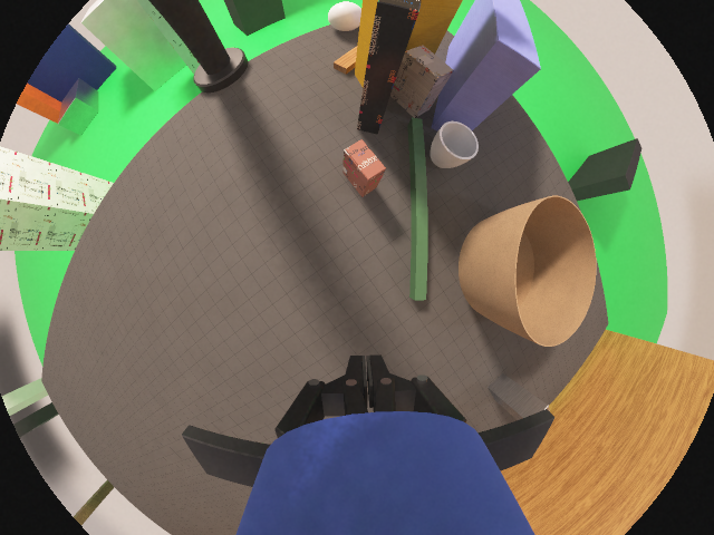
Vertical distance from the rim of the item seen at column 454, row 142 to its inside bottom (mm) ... 44
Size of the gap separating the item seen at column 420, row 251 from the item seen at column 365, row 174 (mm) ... 41
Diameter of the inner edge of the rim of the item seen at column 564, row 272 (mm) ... 147
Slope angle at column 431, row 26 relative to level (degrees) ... 90
